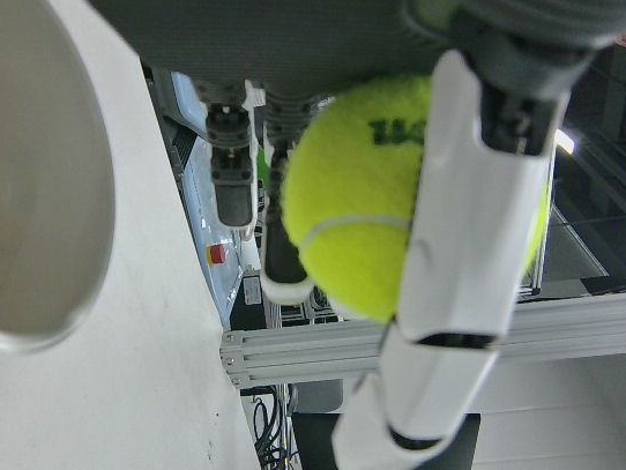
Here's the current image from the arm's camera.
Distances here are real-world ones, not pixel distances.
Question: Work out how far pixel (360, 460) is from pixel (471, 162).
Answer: I get 0.068 m.

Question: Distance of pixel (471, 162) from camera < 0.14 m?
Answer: Yes

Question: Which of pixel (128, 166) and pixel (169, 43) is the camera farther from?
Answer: That's pixel (128, 166).

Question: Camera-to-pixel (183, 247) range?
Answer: Approximately 0.507 m.

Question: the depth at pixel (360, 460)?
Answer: About 0.111 m.

